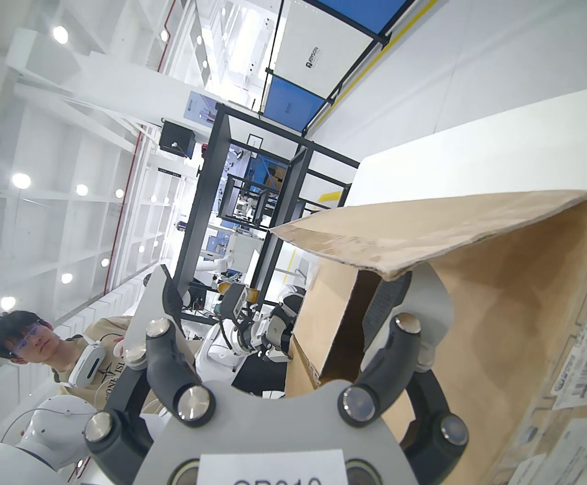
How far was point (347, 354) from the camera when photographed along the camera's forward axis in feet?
0.900

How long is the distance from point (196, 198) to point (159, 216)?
5222mm

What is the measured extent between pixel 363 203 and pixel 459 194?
0.303 meters

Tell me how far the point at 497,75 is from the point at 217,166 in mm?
1378

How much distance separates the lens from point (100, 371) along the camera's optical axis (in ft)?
2.616

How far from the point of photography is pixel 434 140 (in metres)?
0.431

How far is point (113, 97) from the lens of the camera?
122.63 inches

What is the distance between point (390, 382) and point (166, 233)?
6.047 m

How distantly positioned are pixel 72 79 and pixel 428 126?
4694 millimetres

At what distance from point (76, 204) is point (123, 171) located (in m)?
1.179

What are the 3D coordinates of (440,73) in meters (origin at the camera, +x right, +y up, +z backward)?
(0.965, 1.083, -1.349)

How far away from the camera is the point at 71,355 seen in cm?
82.4

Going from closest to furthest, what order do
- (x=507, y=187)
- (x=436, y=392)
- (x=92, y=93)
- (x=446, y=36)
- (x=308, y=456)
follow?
(x=308, y=456)
(x=436, y=392)
(x=507, y=187)
(x=446, y=36)
(x=92, y=93)

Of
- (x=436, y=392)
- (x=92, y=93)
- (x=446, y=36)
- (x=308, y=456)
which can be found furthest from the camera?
(x=92, y=93)

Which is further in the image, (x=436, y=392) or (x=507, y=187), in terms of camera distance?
(x=507, y=187)

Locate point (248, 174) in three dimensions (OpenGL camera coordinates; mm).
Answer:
(-656, 962, -3287)

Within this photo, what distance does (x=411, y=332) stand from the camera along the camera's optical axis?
0.071 m

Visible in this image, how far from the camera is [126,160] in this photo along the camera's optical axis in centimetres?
455.2

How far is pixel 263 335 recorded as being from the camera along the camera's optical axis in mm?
417

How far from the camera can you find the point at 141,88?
3.128 meters

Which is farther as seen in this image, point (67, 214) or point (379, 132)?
point (67, 214)

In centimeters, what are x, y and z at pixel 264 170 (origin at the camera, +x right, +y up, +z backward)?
(-40.9, 102.1, -328.3)

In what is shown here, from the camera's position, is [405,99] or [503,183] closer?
[503,183]
